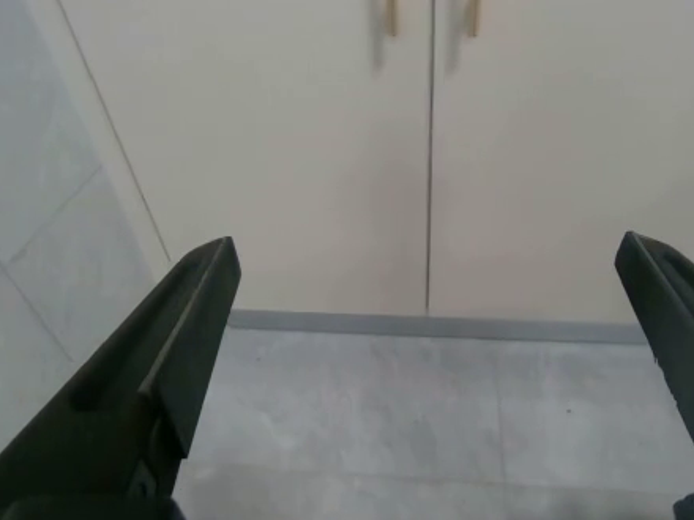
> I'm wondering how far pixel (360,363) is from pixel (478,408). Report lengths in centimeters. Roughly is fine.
It comes to 21 cm.
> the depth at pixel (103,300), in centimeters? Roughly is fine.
Estimated at 71 cm.
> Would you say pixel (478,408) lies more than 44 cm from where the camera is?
yes
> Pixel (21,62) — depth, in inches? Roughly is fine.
It's about 22 in away.
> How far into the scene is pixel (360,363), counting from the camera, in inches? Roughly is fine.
I'd estimate 34 in.
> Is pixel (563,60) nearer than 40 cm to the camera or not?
no
